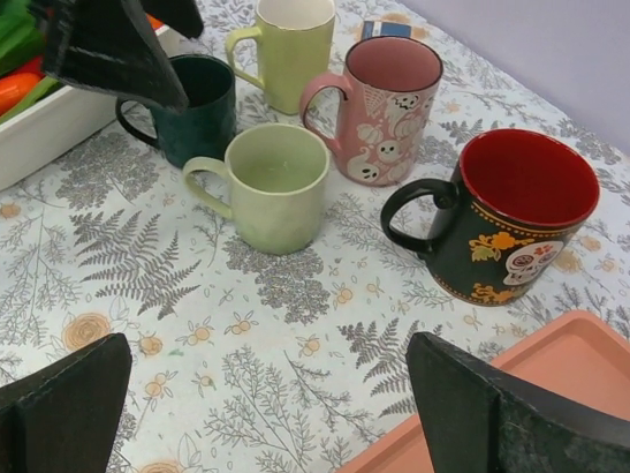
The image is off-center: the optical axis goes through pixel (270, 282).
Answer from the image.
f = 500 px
Could you estimate the x, y, z coordinates of the pink textured mug relative to the camera? I'd like them in millimetres, and the axes are x forward, y left, z up.
Answer: [474, -104, 209]
